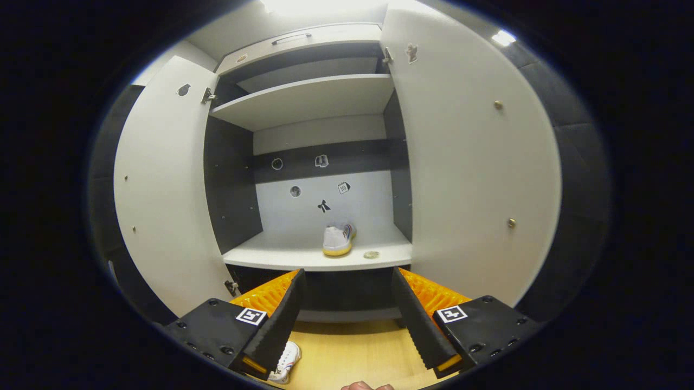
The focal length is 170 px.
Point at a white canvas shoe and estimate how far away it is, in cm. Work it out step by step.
Position in the image: (338, 236)
Opposite edges: (323, 239), (352, 239)
Size in pixels = 352 - 323 = 29 px
True size: about 6.6 cm
Depth = focal length * true size / size in pixels = 170 * 6.6 / 29 = 38.7 cm
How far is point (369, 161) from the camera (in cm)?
56.8
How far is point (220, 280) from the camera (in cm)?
29.9
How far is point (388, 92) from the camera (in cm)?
36.7
